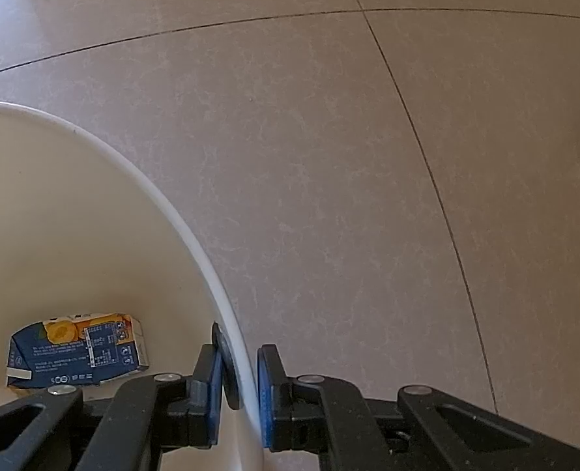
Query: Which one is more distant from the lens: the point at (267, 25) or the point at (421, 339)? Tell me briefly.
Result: The point at (267, 25) lies farther out.
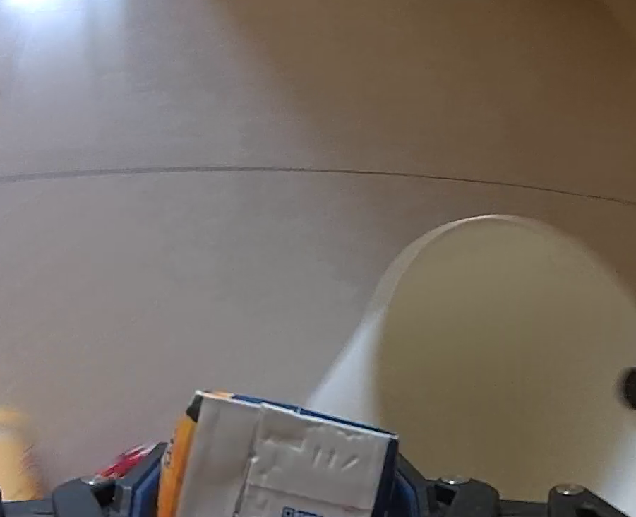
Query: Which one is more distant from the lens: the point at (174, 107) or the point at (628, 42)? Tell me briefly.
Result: The point at (628, 42) lies farther out.
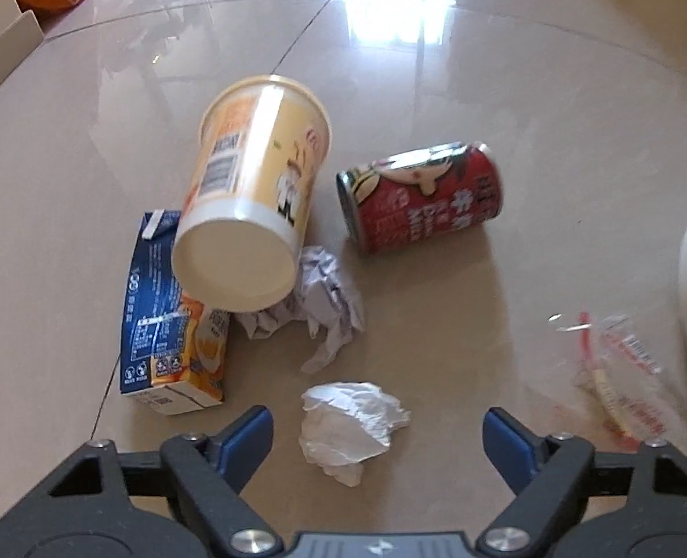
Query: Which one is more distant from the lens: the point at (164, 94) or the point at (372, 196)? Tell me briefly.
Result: The point at (164, 94) lies farther out.
